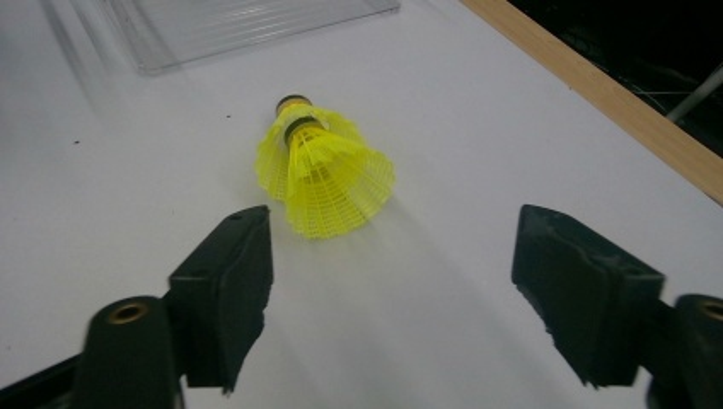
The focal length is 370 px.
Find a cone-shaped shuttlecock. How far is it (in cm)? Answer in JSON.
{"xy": [324, 174], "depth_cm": 22.6}
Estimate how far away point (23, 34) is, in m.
0.277
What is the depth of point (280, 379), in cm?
17.9
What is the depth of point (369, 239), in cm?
22.9
